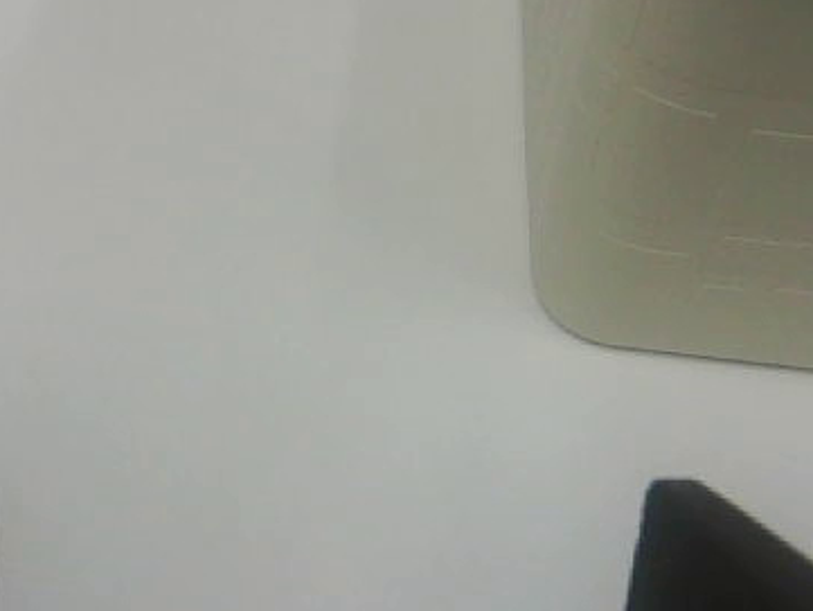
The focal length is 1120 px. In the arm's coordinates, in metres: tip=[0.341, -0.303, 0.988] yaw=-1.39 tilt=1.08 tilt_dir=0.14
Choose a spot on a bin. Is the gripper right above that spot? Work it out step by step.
Bin: pixel (762, 149)
Going straight down, the gripper lands: below the image
Error right in the image ~ 0.152 m
Error up in the image ~ 0.196 m
Image right, in the arm's axes = (cos(yaw), sin(yaw)) = (cos(-1.39), sin(-1.39)) = (0.180, -0.984)
Image up, in the arm's axes = (-sin(yaw), cos(yaw)) = (0.984, 0.180)
Move = error right * image right + error up * image up = 0.152 * (0.180, -0.984) + 0.196 * (0.984, 0.180) = (0.220, -0.114) m
Goal = tip + move = (0.341, -0.303) + (0.220, -0.114) = (0.561, -0.417) m
Distance to move = sqrt(0.220**2 + (-0.114)**2) = 0.248 m
Lined up (within 0.02 m)? 0.248 >= 0.02, so no
